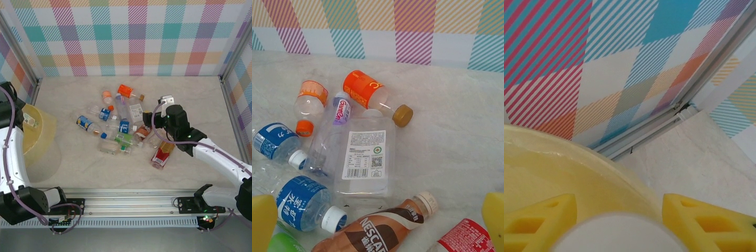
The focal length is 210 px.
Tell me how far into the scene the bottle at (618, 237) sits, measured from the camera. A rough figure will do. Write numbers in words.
Six centimetres
